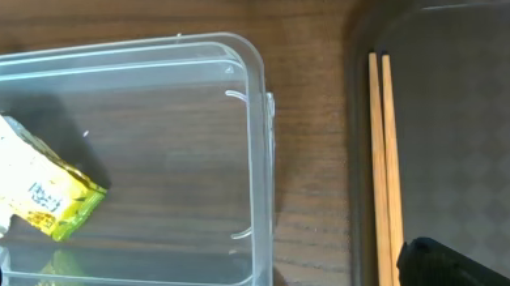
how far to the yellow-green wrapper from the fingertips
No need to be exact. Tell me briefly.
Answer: The gap is 9 in.
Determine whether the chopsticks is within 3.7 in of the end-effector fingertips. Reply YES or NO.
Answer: NO.
